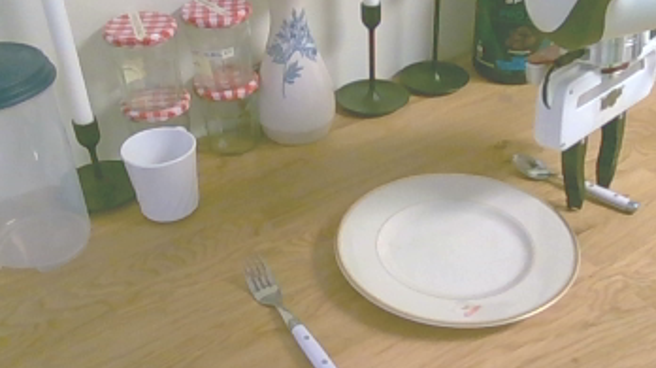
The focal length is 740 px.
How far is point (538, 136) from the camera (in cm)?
78.1
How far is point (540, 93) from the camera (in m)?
0.764
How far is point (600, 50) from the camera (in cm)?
75.7
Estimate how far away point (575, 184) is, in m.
0.841
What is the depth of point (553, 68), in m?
0.743
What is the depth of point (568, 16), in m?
0.626
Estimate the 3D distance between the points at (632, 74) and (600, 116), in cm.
7.0
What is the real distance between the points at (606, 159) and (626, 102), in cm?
7.8
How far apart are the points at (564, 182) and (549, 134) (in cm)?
10.1
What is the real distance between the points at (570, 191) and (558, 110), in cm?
13.5
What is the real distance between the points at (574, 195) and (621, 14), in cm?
26.9
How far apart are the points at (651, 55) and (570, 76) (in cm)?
15.4
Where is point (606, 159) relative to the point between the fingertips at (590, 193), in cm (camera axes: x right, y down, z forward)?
1.9, -4.1, 0.3
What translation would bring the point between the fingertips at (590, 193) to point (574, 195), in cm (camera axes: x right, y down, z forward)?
-3.0, 0.3, -3.5
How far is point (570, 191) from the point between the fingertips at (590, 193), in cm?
4.9
